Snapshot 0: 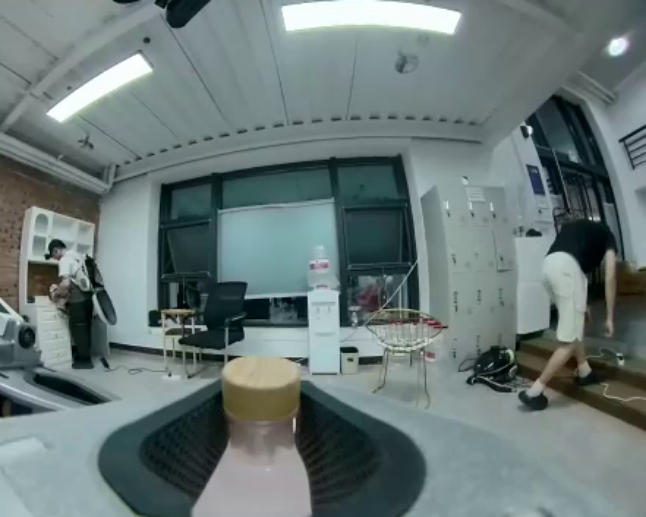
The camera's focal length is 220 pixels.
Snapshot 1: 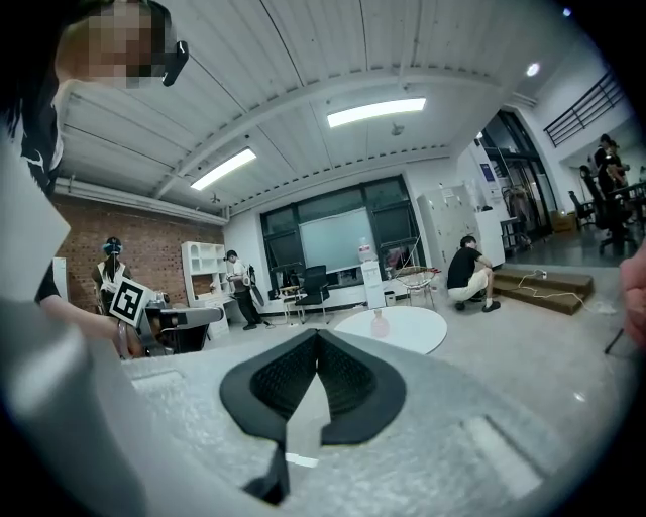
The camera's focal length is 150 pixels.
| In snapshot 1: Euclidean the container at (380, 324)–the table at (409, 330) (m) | 0.12 |
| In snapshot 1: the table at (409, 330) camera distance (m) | 0.51 |
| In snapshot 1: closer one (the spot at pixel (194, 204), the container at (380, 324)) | container at (380, 324) |
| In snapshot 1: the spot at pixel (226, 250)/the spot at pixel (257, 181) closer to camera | spot at pixel (257, 181) |
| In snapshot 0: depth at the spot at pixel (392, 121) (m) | 2.65 |
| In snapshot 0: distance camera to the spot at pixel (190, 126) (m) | 2.20 |
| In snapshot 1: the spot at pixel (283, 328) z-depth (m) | 2.47 |
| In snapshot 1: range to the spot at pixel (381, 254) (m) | 3.09 |
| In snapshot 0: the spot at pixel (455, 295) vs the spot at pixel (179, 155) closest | spot at pixel (455, 295) |
